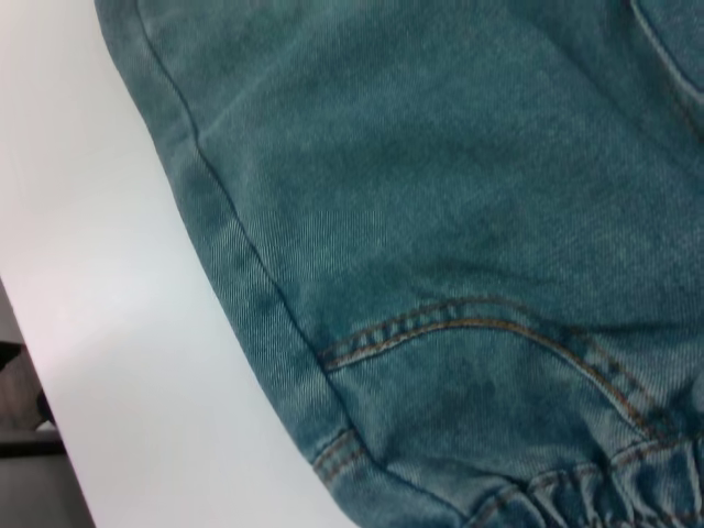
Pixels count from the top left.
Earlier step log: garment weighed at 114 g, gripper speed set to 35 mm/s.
Q1. How far back from the surface at 274,491 is the surface at 41,37 along the optical axis?
A1. roughly 84 millimeters

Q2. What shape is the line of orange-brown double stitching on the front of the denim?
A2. It is a curved arc.

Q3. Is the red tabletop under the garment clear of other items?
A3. The tabletop isn't red; it is white, and no other items are visible on it.

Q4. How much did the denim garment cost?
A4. Can't tell from the photo.

Q5. Give me the depth of the surface at 48,86.
A5. roughly 311 millimeters

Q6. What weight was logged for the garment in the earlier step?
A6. The logged weight was 114 g.

